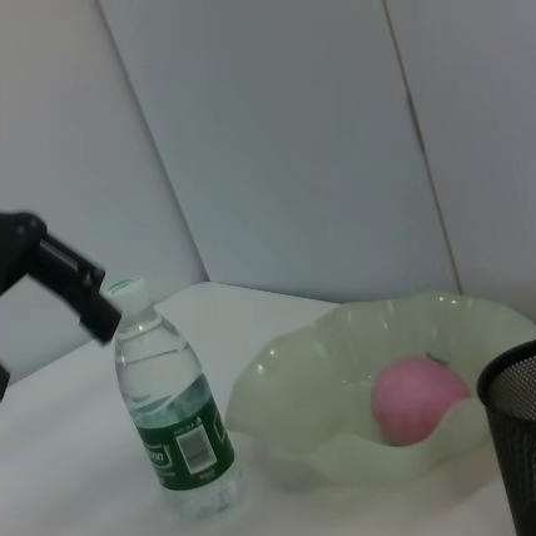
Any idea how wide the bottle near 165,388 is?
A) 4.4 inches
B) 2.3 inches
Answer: B
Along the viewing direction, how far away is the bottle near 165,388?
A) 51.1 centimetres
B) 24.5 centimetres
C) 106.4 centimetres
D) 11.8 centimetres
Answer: A
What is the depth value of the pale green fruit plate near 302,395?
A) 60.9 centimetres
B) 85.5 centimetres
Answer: A
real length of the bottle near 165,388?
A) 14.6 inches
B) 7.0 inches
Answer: B
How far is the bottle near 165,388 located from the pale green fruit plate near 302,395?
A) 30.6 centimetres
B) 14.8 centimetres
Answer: B
